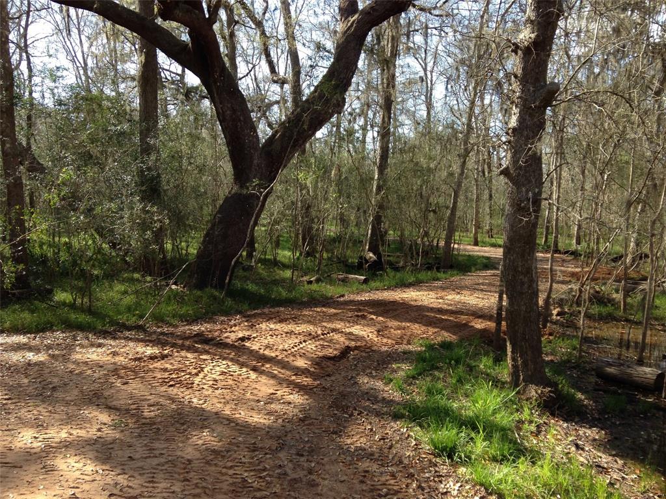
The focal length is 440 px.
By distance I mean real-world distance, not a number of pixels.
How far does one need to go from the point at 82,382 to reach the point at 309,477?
304 cm

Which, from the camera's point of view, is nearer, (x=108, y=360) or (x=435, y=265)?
(x=108, y=360)

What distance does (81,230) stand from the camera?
7.58 m

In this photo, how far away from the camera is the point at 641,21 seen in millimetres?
8297

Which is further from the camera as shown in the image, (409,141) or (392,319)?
(409,141)

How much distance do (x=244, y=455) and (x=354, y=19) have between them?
9.71m

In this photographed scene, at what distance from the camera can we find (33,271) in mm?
8531

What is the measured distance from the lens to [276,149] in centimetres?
1019

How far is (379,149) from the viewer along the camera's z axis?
15086 mm

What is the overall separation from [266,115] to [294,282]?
868 centimetres

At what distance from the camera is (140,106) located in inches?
433

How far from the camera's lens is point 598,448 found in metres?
4.95

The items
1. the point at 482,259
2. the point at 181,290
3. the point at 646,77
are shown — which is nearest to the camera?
the point at 646,77

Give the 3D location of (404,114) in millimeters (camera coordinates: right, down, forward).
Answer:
(3295, -6274, 20328)

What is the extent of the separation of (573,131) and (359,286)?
629 cm

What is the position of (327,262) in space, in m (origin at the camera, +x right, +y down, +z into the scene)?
(-0.19, 0.46, 15.10)

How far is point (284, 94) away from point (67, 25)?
55.0ft

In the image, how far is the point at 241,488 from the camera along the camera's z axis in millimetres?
3518

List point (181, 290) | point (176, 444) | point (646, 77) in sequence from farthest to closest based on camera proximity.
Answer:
point (181, 290) > point (646, 77) > point (176, 444)

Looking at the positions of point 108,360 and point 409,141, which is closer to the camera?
point 108,360

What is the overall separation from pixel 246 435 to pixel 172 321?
4.16 m

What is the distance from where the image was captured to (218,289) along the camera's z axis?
9.51m

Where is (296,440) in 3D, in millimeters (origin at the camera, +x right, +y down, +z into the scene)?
(-356, 1888, 4332)
